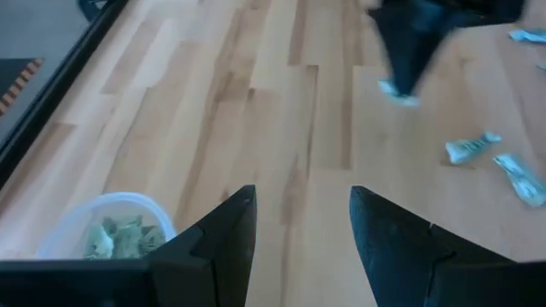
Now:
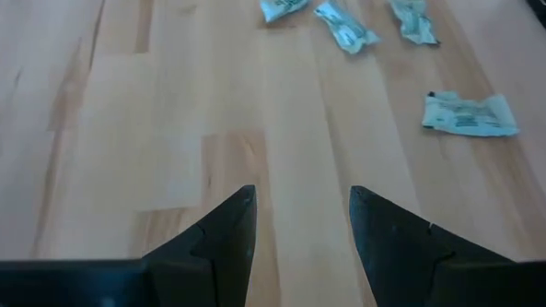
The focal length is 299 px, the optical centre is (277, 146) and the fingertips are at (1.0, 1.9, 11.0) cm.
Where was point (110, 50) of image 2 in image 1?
[322, 164]
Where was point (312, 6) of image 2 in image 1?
[491, 153]
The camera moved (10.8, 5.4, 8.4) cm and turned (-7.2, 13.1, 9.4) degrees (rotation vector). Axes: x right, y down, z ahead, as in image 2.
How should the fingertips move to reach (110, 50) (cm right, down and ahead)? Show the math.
Match in image 1: (322, 164)
Lens distortion: small
With the camera's turn undone = (322, 164) rotated by (7.2, -13.1, -9.4) degrees = (253, 124)
Parallax in x = 253 - 110 = 143 px
Pixels from centre = 253 - 277 = -24 px
Depth = (focal length * move right - pixels from centre * move ahead) / parallax = (299 * 10.8 - (-24) * 8.4) / 143 = (3229.2 - (-201.6)) / 143 = 3430.8 / 143 = 24.0 cm
Right of the camera = (x - centre x) * depth / focal length = (110 - 277) * 24.0 / 299 = -13.4 cm
Down from the camera = (y - centre y) * depth / focal length = (50 - 146) * 24.0 / 299 = -7.7 cm
Offset = (right, down, depth) - fingertips = (-13.4, -7.7, 24.0) - (1.0, 1.9, 11.0) = (-14.4, -9.6, 13.0) cm
Is that point where the fingertips would close? no
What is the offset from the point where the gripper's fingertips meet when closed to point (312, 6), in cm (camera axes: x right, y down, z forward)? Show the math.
Match in image 1: (491, 153)
Lens distortion: small
With the camera's turn undone = (491, 153) rotated by (7.2, -13.1, -9.4) degrees = (398, 91)
Parallax in x = 398 - 312 = 86 px
Pixels from centre = 398 - 277 = 121 px
Depth = (focal length * move right - pixels from centre * move ahead) / parallax = (299 * 10.8 - 121 * 8.4) / 86 = (3229.2 - 1016.4) / 86 = 2212.8 / 86 = 25.7 cm
Right of the camera = (x - centre x) * depth / focal length = (312 - 277) * 25.7 / 299 = 3.0 cm
Down from the camera = (y - centre y) * depth / focal length = (6 - 146) * 25.7 / 299 = -12.0 cm
Offset = (right, down, depth) - fingertips = (3.0, -12.0, 25.7) - (1.0, 1.9, 11.0) = (2.0, -13.9, 14.7) cm
Is that point where the fingertips would close? no
